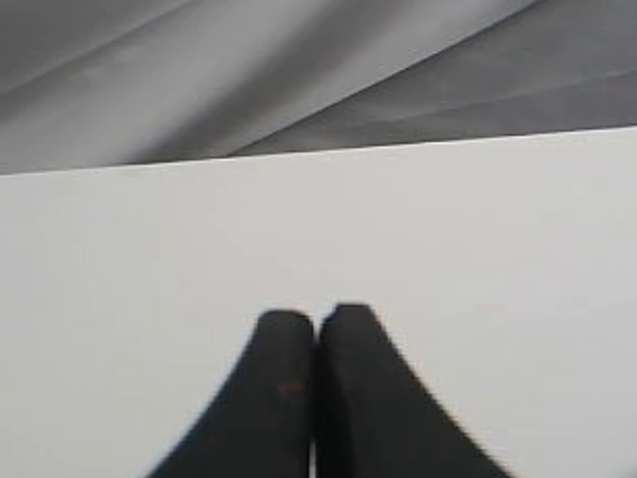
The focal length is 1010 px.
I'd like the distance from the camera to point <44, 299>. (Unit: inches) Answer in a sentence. Seen from the camera, point <44, 299> lies at a depth of 22 inches.
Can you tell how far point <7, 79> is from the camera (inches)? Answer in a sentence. The camera sees point <7, 79> at a depth of 44 inches.
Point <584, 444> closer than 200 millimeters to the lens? nope
